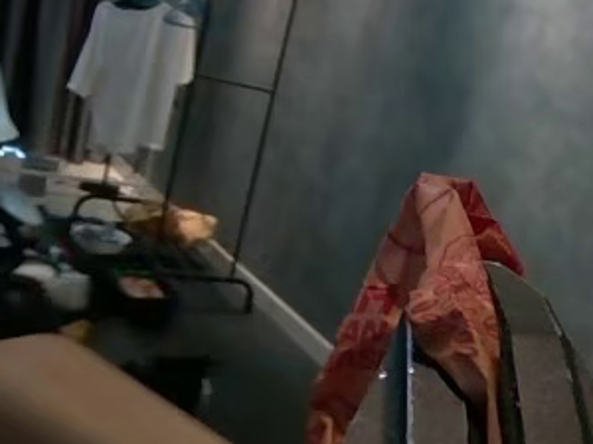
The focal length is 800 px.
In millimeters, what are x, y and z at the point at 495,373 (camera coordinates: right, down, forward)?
(20, 15, 77)

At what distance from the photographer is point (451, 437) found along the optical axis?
0.073m

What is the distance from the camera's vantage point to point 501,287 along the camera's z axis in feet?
0.286

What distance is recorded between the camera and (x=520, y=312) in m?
0.083

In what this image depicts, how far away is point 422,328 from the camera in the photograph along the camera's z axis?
82 millimetres

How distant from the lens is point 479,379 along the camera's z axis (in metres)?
0.078

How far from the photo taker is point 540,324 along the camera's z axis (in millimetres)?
82

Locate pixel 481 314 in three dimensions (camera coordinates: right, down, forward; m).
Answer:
(0.019, 0.010, 0.082)

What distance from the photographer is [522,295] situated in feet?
0.284

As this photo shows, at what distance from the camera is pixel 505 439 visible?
7.3 centimetres

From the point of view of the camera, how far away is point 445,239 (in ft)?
0.333
